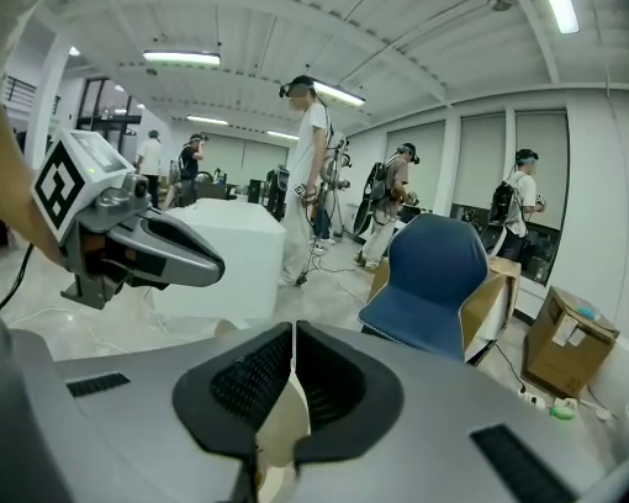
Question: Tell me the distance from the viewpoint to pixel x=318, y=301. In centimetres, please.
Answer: around 148.6 centimetres

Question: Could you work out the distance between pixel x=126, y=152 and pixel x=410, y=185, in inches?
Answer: around 333.2 inches

